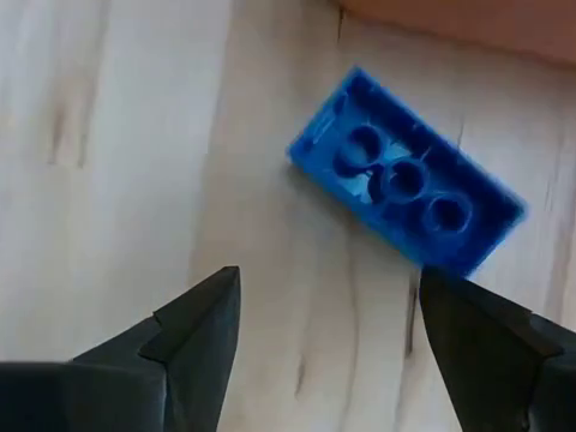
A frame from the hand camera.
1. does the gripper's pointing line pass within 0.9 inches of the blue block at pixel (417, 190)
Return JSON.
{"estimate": false}
